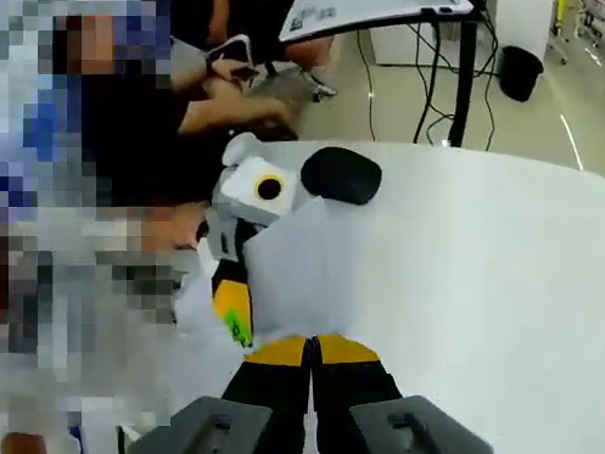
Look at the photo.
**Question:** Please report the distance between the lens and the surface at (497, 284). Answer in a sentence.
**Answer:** I'd estimate 200 millimeters.

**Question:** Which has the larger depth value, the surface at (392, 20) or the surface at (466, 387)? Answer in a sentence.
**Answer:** It would be the surface at (392, 20).

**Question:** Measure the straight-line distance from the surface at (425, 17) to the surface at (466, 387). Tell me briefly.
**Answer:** approx 415 millimeters

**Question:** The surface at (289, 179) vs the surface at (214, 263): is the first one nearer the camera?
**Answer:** No.

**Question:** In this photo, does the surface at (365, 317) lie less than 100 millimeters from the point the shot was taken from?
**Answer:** No.

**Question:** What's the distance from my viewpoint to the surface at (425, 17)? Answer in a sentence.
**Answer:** I'd say 206 millimeters.

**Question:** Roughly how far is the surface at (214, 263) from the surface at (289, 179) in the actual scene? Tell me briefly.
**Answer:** roughly 107 millimeters

